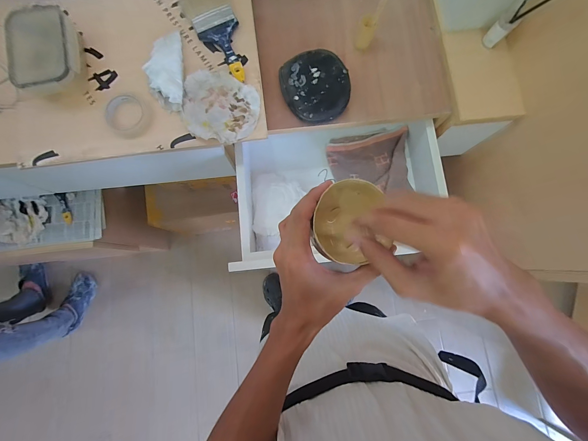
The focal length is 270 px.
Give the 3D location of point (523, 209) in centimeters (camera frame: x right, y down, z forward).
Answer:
(57.6, -2.9, 67.8)

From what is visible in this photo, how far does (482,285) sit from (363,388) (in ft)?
0.738

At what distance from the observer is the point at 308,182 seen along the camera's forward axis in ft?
2.419

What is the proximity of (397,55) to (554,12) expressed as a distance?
28.9 cm

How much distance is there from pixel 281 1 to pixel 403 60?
343 millimetres

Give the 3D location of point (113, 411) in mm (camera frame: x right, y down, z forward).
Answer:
(-858, 905, 1284)

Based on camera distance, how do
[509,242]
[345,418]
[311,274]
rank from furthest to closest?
[509,242] → [345,418] → [311,274]

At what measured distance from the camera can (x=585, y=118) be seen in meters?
0.517

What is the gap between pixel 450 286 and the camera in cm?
19.1

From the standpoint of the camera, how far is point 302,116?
1.936 ft

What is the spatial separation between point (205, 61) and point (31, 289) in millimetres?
1355

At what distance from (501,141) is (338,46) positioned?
1.594 feet

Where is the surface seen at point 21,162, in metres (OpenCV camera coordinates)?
(-0.564, -0.121, 0.551)

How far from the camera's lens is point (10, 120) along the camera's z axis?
0.561 metres

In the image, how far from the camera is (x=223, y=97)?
57.3 cm

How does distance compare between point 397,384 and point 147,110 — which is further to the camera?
point 147,110

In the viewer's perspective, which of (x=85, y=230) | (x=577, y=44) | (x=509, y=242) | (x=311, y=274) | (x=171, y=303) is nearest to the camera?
(x=311, y=274)

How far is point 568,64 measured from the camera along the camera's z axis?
0.526 metres

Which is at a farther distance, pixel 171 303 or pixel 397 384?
pixel 171 303

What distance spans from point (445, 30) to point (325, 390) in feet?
2.966

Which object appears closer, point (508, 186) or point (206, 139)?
point (206, 139)

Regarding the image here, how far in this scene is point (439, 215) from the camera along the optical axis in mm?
186

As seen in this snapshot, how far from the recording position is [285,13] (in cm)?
67.2
